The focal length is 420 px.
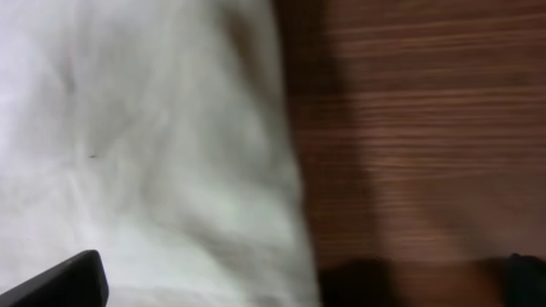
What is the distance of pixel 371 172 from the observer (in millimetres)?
179

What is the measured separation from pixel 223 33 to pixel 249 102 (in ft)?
0.092

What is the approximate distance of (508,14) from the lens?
156 mm

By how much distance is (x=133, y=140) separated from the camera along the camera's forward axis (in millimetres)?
164

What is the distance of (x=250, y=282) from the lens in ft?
0.497

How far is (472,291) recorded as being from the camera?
0.171 m

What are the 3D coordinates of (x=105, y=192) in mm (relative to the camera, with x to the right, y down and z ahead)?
(-64, 15, 167)

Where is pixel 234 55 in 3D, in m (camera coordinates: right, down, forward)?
(-0.014, -0.037, 0.155)

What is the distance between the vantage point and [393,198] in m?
0.177

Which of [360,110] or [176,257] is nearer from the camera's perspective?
[176,257]

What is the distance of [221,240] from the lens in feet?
0.505

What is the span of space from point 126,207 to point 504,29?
6.51 inches

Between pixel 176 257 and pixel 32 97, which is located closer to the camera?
pixel 176 257

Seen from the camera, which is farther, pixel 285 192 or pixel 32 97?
pixel 32 97

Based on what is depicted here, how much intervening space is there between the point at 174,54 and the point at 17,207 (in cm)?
9.0

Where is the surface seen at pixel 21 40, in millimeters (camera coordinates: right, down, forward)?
(-104, -47, 178)

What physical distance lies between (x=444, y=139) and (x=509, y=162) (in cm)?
2.8

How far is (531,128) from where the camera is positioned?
158 mm

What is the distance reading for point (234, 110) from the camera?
0.155 metres

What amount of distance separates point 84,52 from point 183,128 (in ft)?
0.172

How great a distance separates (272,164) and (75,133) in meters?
0.080
